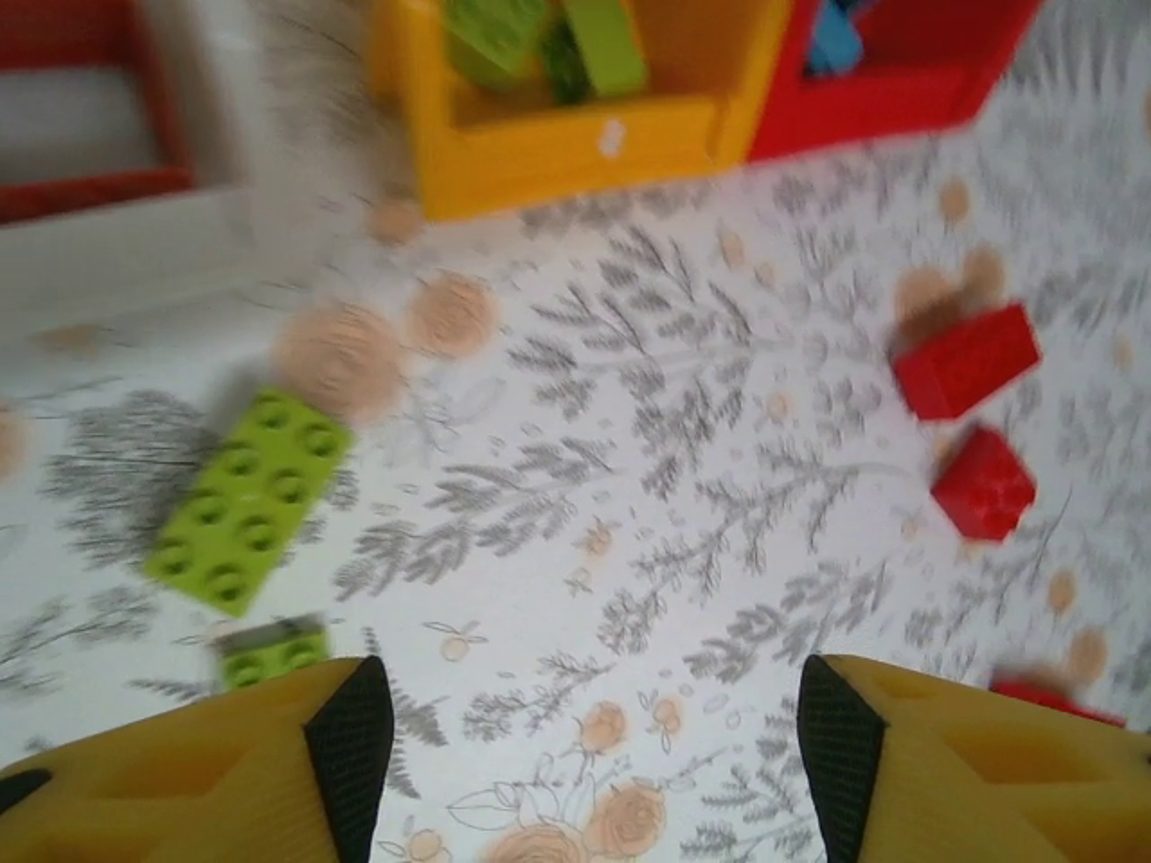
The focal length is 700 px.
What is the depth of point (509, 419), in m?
0.25
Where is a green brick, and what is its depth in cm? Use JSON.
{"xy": [225, 538], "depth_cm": 20.2}
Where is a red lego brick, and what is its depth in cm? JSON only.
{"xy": [984, 489], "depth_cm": 31.2}
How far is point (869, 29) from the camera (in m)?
0.31
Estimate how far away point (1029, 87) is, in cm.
35.2
